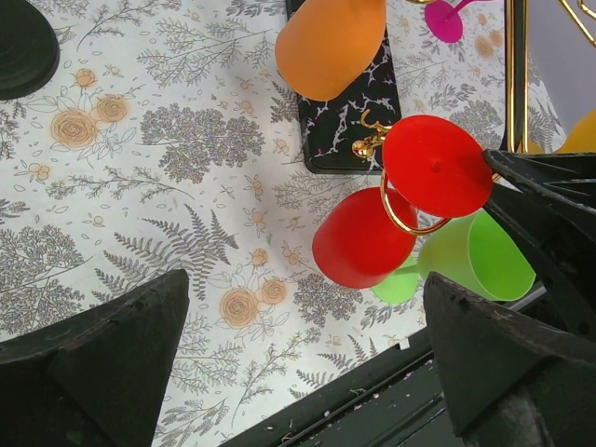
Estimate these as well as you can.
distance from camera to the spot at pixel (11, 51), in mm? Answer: Around 370mm.
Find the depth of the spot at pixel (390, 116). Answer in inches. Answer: The camera is 20.3in from the spot at pixel (390, 116).
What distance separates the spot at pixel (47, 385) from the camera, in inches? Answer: That's 2.8in.
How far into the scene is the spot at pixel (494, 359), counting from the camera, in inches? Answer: The depth is 3.5in.
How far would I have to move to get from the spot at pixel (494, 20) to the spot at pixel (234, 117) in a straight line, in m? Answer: Best guess: 0.511m.
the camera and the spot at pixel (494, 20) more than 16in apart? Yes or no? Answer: yes
